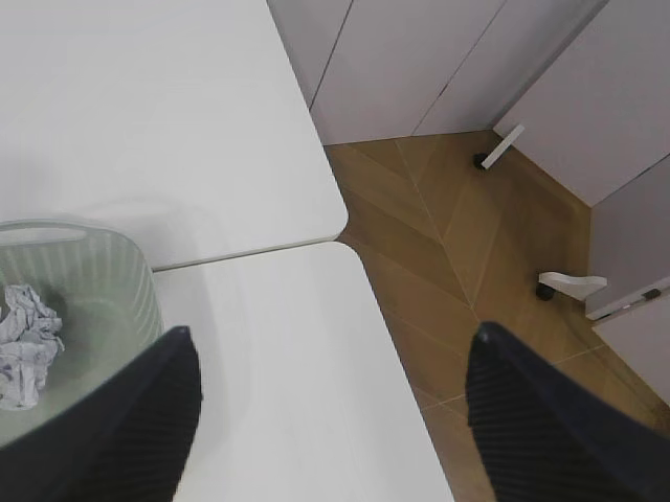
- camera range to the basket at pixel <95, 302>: 42.6 centimeters
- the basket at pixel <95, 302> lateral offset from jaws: 19.0 centimeters to the left
